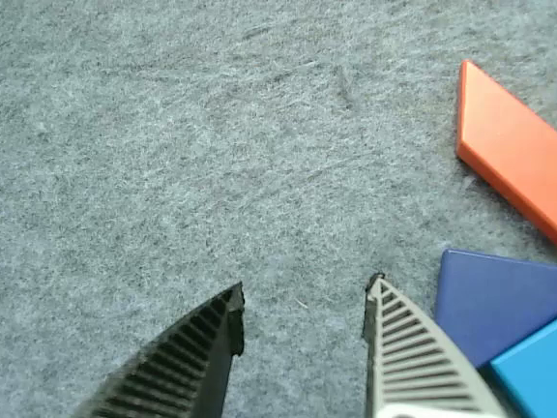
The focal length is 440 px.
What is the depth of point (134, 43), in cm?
20.4
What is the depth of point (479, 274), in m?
0.136
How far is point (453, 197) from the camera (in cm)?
15.4
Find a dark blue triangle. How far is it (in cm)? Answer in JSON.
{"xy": [494, 300], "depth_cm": 13.4}
